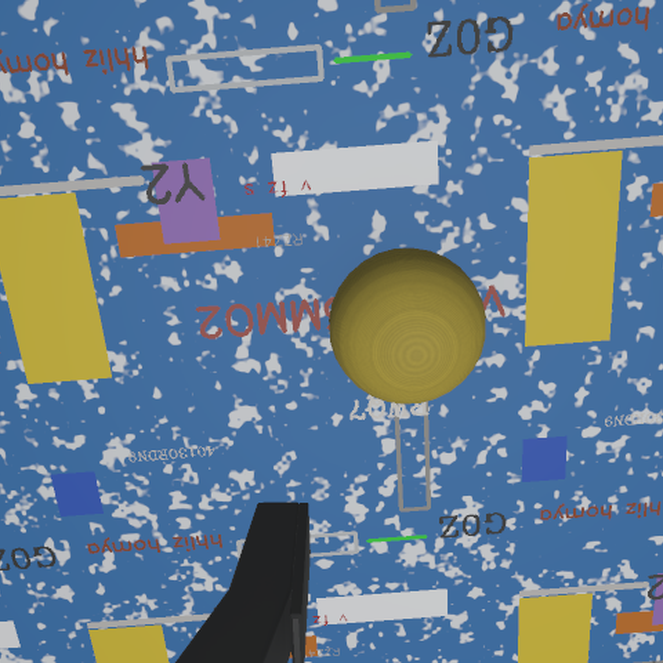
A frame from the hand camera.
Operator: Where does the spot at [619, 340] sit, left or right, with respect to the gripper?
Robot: My answer: right.
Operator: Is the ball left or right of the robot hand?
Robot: That's left.
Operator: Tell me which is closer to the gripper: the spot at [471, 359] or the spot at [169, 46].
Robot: My pick is the spot at [471, 359].
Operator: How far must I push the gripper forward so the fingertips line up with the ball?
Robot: About 55 mm, forward only.
